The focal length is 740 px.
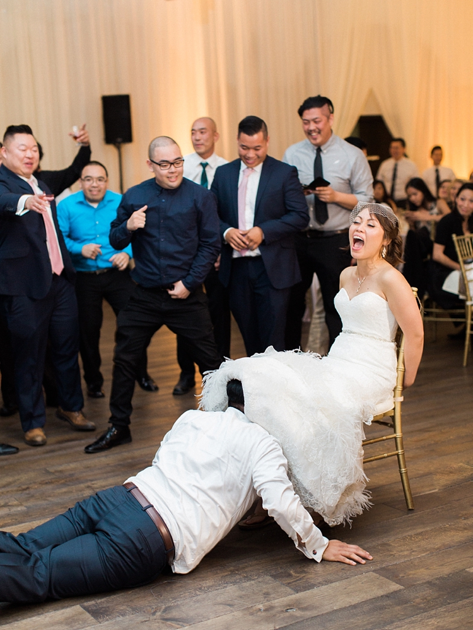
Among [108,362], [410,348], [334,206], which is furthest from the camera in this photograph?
[108,362]

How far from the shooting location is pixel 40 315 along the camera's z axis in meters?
3.87

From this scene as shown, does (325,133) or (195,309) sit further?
(325,133)

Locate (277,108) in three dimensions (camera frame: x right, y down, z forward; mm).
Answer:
(593, -3013, 10820)

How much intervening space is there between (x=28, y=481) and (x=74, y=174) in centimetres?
205

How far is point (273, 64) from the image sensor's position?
10656 mm

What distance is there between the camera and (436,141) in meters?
11.2

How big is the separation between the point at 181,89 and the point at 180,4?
1129mm

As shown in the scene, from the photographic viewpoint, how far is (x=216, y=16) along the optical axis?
10367 mm

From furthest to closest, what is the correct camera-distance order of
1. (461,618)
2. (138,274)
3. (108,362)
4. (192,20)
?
(192,20) > (108,362) > (138,274) > (461,618)

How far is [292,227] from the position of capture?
412 centimetres

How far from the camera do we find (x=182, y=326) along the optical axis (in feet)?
12.2

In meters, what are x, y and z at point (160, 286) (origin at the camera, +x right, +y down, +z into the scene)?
(-0.38, -0.14, 3.68)

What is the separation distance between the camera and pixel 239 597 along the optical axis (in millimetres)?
2137

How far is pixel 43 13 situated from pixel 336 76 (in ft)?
13.7

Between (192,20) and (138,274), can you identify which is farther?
(192,20)

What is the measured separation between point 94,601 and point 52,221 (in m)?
2.32

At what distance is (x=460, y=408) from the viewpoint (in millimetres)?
4160

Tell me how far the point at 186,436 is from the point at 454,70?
10.4m

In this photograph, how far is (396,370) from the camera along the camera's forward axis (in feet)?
8.77

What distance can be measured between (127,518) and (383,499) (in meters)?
1.23

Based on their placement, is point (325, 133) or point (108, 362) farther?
point (108, 362)

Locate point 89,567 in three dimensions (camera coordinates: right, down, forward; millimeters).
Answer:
(-402, 690, 2025)
